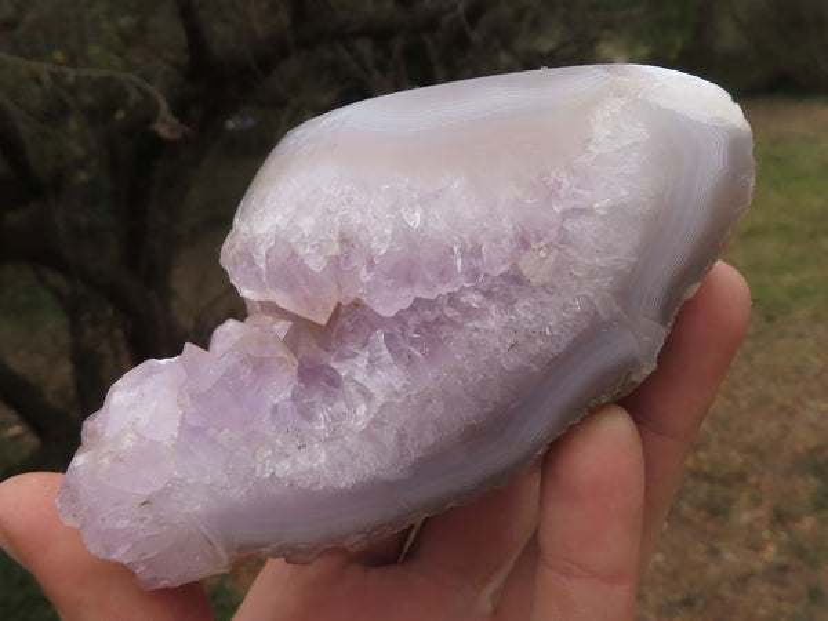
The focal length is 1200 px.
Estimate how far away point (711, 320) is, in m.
0.202
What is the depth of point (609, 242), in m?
0.183
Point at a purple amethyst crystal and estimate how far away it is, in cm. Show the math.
Position in the image: (417, 313)
Endpoints: (86, 540), (726, 98)
Apparent size = √((726 - 86)² + (540 - 98)²) = 778 px
Actual size ≈ 12.0 cm
Depth = focal length · actual size / apparent size = 1200 · 12.0 / 778 = 18.5 cm
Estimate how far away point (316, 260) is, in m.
0.184
